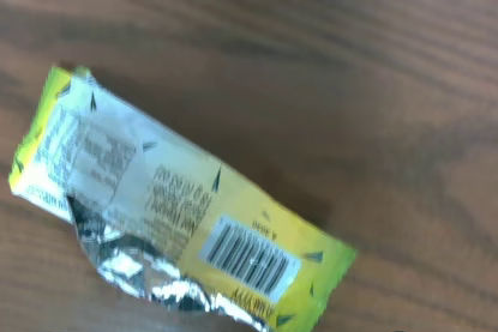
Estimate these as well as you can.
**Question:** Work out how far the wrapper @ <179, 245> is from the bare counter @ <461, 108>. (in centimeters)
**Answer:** About 13.8 cm.

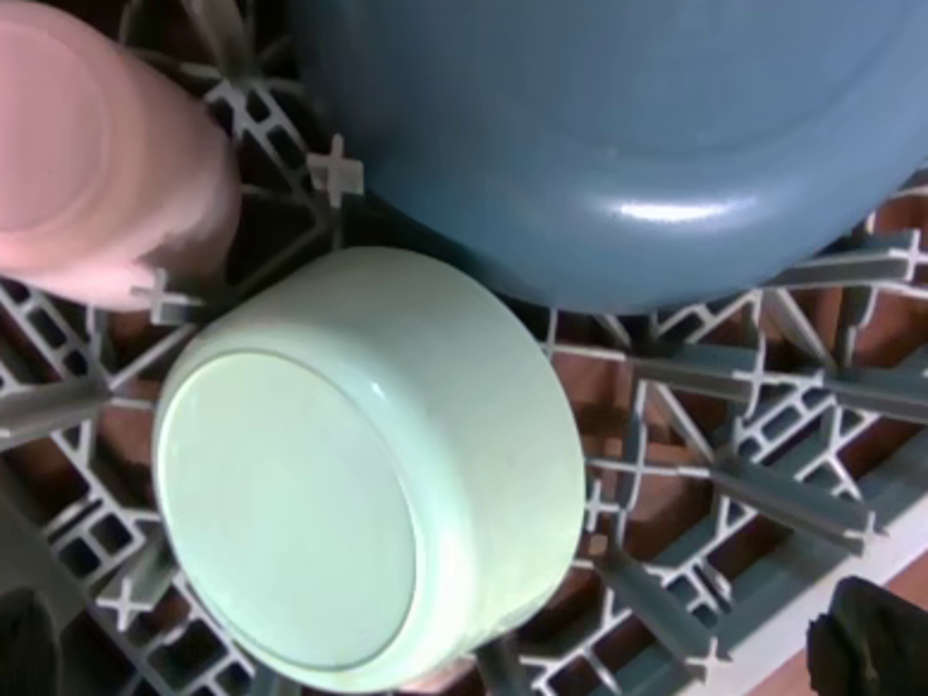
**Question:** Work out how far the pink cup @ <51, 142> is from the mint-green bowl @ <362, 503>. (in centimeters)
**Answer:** About 10.2 cm.

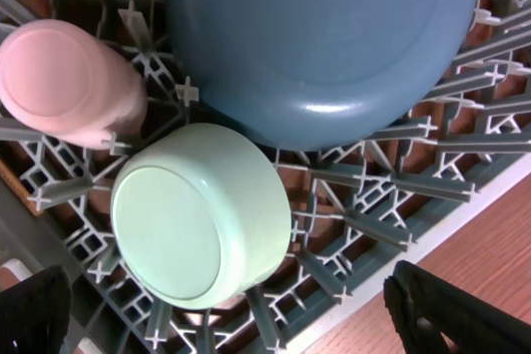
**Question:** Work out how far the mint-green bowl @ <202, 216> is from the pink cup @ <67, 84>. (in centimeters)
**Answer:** About 9.6 cm.

